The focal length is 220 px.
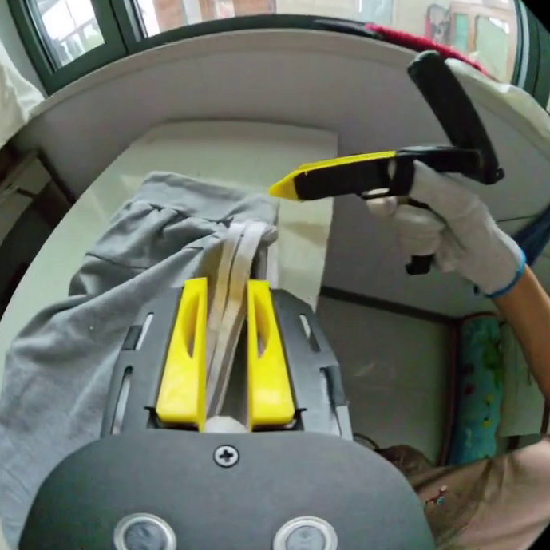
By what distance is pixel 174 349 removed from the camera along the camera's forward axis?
73 millimetres

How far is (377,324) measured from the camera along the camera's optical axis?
3.695 ft

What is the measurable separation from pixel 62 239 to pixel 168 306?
0.348 metres

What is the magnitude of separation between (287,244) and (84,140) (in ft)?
2.628

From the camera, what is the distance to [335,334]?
1.105 meters

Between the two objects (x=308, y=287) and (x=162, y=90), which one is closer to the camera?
(x=308, y=287)

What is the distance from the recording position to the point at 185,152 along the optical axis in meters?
0.359

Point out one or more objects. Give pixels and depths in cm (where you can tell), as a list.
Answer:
- gray pants (89,322)
- white bench (295,155): 35.0 cm

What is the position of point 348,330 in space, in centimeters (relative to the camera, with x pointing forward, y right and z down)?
(111.0, 38.3, 28.0)

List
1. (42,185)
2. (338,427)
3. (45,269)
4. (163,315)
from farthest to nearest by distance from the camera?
1. (42,185)
2. (45,269)
3. (163,315)
4. (338,427)

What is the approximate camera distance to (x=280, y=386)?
0.224ft

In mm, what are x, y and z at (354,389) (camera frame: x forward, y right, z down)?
(973, 397, 536)

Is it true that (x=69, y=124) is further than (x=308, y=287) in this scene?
Yes

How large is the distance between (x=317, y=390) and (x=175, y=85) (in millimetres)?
591

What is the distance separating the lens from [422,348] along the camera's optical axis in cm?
106.2

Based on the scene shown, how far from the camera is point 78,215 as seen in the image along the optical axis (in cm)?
28.4

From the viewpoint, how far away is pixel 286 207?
0.284m

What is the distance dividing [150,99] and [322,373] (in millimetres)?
637
